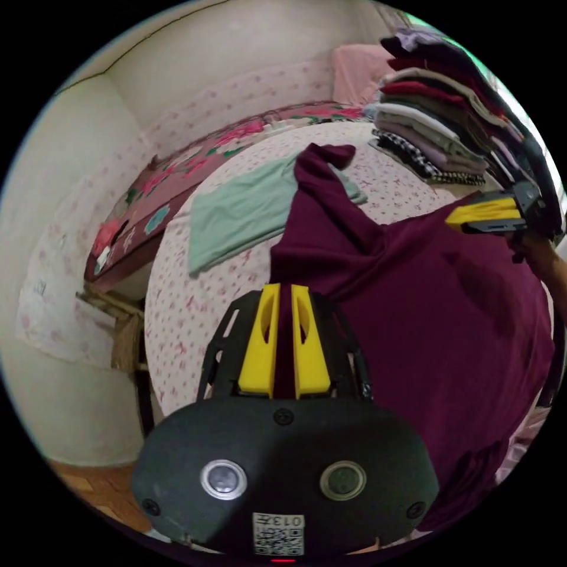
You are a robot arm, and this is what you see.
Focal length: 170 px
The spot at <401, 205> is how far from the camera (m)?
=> Approximately 0.238 metres.
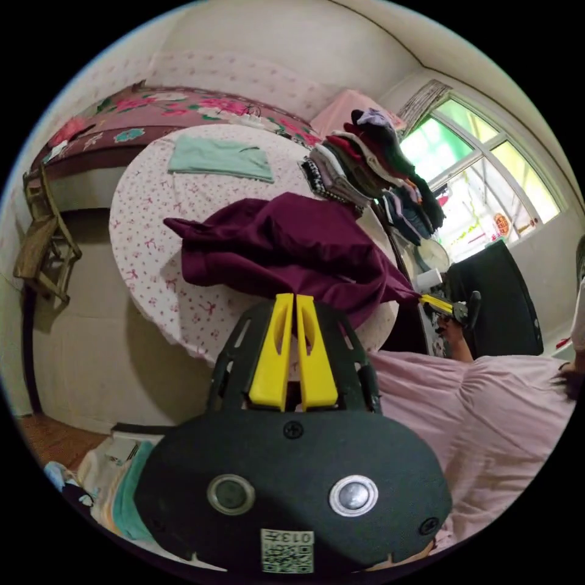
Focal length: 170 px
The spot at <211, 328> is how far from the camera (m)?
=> Approximately 0.290 metres.
